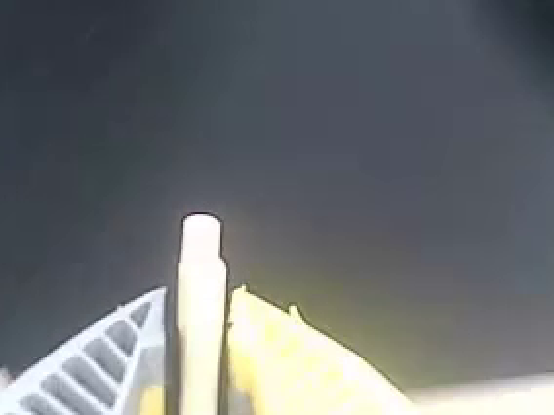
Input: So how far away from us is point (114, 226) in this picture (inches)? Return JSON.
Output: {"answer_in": 12.9}
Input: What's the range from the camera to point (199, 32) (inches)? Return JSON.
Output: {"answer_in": 14.5}
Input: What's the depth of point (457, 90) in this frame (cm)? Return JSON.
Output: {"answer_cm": 43.7}
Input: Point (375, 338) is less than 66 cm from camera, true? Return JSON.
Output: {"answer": true}
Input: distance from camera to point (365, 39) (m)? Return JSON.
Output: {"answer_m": 0.414}
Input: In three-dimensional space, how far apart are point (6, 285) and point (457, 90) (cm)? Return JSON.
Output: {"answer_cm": 24.2}
